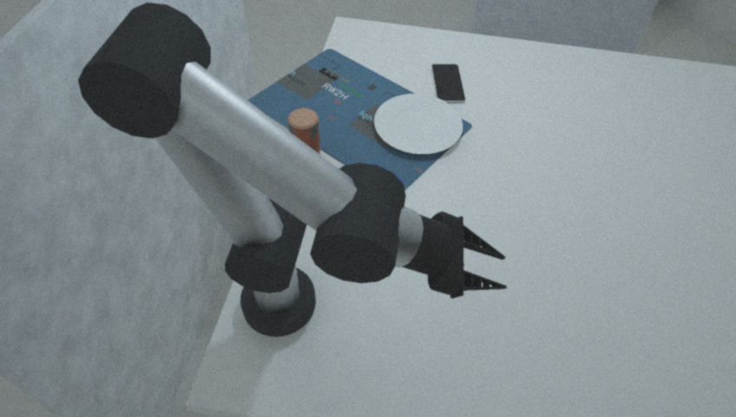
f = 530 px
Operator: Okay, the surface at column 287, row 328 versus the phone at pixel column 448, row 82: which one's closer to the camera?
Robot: The surface at column 287, row 328.
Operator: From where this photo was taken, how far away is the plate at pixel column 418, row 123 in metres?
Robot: 1.31 meters.
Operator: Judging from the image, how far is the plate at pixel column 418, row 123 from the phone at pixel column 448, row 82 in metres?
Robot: 0.18 meters.
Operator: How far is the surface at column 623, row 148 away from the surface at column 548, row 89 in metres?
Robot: 0.26 meters.
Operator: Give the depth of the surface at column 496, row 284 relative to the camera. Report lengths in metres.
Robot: 0.77 meters.
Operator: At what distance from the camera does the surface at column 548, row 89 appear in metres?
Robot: 1.41 meters.
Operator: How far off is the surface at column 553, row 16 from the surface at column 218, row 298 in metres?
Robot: 2.02 meters.
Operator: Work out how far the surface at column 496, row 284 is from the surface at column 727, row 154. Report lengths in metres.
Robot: 0.89 meters.
